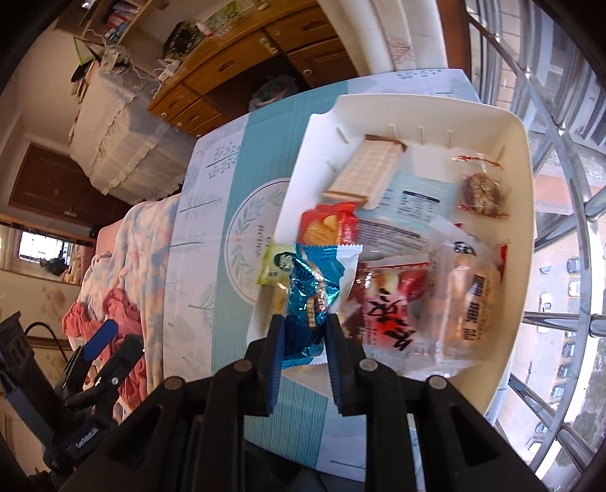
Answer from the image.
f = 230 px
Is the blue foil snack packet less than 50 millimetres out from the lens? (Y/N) N.
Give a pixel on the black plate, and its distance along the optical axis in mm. No black plate visible.
